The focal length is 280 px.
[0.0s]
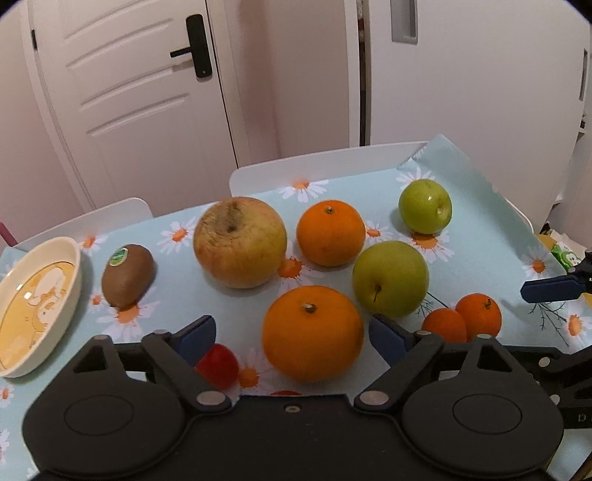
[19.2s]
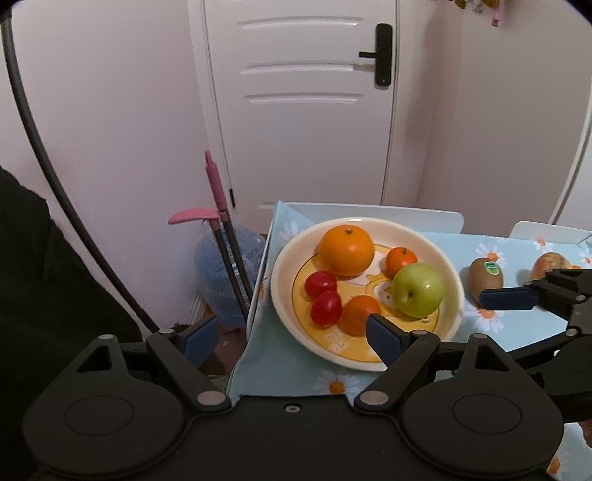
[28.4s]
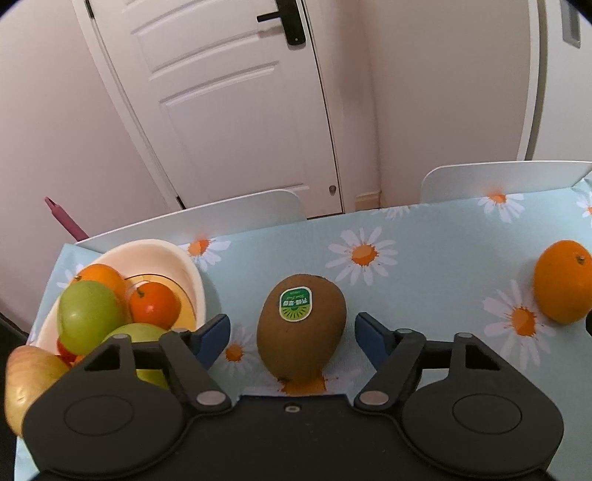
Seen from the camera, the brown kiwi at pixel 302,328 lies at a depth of 5 in.
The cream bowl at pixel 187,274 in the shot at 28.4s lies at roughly 7 in from the camera.
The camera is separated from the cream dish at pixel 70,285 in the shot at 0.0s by 8 in.
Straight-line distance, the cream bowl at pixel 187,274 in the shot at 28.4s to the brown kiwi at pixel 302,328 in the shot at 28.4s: 4 in.
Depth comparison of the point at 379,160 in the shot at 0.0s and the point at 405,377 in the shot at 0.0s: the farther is the point at 379,160 in the shot at 0.0s.
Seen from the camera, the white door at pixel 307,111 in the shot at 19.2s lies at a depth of 41 in.
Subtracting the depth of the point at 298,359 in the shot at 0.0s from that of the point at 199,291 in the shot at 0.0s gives 3 in.
